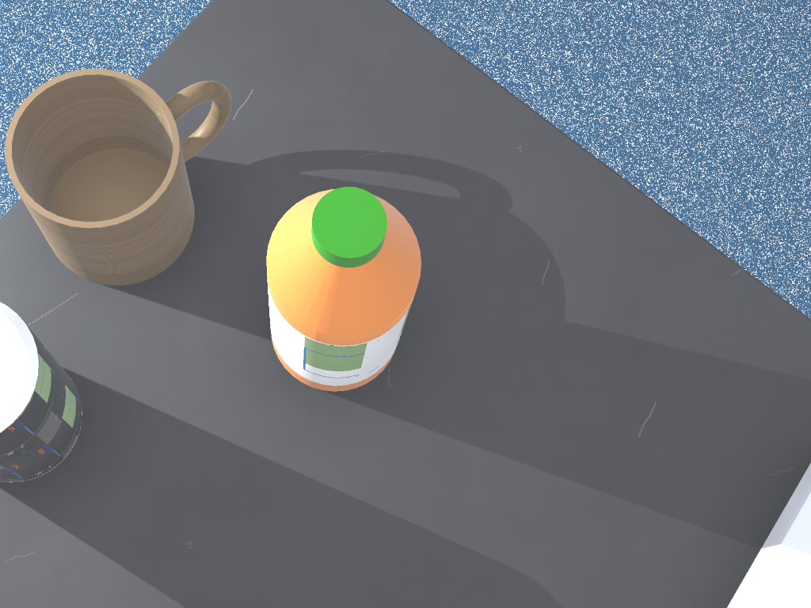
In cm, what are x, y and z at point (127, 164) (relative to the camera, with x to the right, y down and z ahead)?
(-15.0, -7.5, 66.9)

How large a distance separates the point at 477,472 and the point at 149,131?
0.24m

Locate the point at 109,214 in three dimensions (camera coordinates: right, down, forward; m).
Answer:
(-0.157, -0.048, 0.660)

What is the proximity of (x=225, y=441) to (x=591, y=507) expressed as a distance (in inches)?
7.58

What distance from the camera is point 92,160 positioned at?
667 millimetres

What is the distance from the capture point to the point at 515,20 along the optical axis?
1.46 meters

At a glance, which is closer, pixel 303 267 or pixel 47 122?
pixel 303 267

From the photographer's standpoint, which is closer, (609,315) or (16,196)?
(609,315)

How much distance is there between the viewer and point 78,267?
2.081ft

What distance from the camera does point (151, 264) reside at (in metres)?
0.64

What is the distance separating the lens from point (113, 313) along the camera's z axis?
2.133 ft

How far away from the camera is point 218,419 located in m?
0.64

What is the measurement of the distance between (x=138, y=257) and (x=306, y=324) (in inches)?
5.07

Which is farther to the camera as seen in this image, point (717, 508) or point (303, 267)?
point (717, 508)

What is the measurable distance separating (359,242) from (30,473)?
22.6 cm

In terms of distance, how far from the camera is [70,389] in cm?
60.0

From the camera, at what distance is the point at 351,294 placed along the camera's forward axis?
518 millimetres
